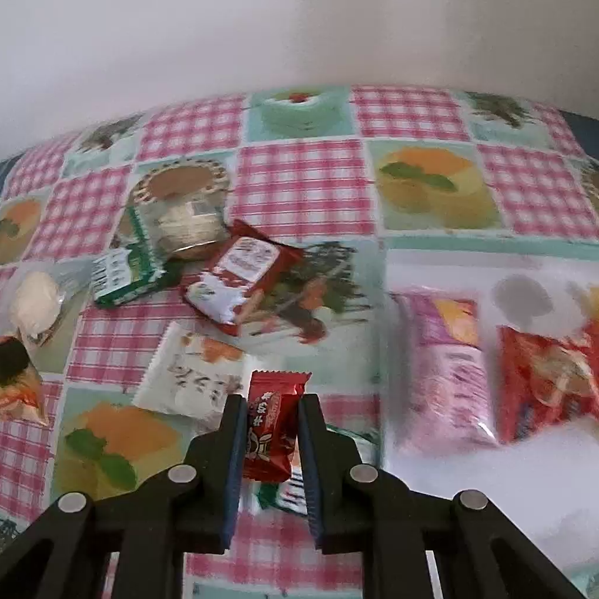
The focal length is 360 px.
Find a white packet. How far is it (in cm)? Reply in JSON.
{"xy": [188, 381], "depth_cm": 22.3}
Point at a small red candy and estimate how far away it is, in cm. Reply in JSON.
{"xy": [270, 434], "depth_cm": 11.1}
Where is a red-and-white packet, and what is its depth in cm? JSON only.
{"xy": [241, 272], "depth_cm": 24.7}
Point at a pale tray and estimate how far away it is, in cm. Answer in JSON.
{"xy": [526, 260], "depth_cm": 22.6}
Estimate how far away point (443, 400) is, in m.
0.169
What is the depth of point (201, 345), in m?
0.235
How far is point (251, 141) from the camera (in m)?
0.349
